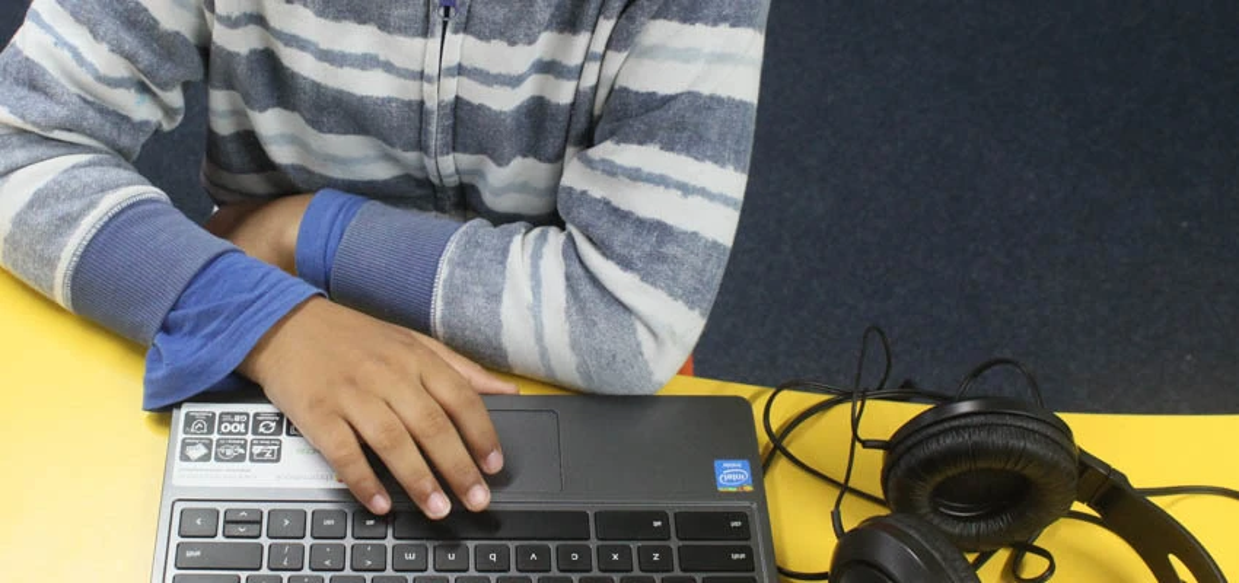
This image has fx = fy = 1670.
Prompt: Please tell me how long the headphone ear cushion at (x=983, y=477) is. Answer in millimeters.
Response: 89 mm

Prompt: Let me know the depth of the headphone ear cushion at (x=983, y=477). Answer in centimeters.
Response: 76.8 cm

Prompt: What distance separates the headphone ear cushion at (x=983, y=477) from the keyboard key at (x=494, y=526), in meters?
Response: 0.225 m

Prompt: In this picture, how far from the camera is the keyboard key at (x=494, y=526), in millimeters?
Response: 756 mm

